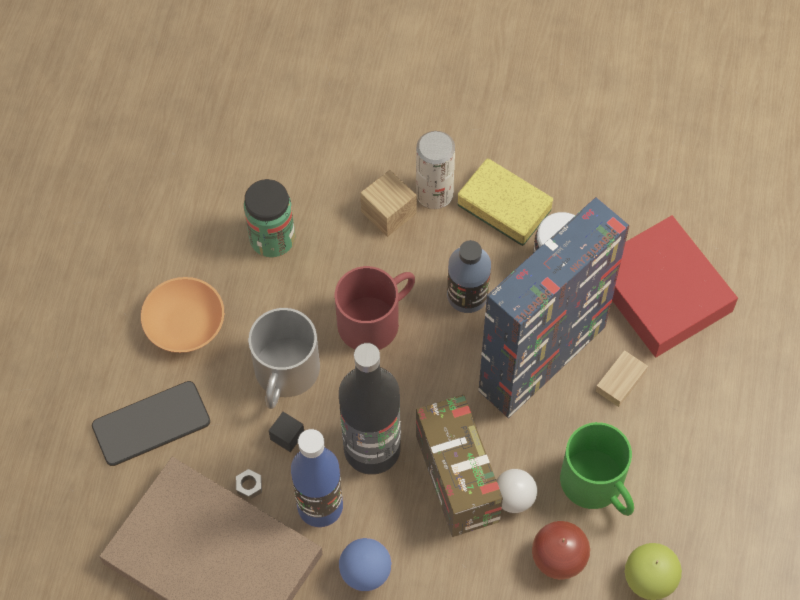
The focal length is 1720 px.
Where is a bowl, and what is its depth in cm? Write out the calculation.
Pixel: (182, 314)
Endpoints: (141, 314), (223, 314)
Size in pixels = 223 - 141 = 82 px
Real size ~ 11.2 cm
Distance from the camera = focal length * real size / size in pixels = 1720 * 11.2 / 82 = 234.9 cm
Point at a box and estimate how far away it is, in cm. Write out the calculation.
Pixel: (458, 465)
Endpoints: (436, 403), (480, 527)
Size in pixels = sqrt((480 - 436)**2 + (527 - 403)**2) = 132 px
Real size ~ 17.0 cm
Distance from the camera = focal length * real size / size in pixels = 1720 * 17.0 / 132 = 221.5 cm
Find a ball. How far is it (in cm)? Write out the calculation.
Pixel: (365, 564)
Endpoints: (365, 538), (365, 590)
Size in pixels = 590 - 538 = 52 px
Real size ~ 6.5 cm
Distance from the camera = focal length * real size / size in pixels = 1720 * 6.5 / 52 = 215.0 cm
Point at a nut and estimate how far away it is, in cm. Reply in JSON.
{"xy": [245, 477], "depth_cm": 226.9}
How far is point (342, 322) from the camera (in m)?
2.31
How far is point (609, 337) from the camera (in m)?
2.37
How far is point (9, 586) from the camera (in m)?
2.22
